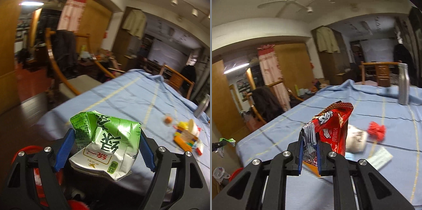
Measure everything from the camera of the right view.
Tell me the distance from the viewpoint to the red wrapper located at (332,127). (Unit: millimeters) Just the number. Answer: 133
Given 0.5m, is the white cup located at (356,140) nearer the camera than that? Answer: yes
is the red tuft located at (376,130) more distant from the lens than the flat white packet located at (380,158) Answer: yes
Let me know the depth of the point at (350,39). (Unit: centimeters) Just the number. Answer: 423.7
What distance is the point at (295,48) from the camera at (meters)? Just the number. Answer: 2.202
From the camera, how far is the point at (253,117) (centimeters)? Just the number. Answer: 342.7
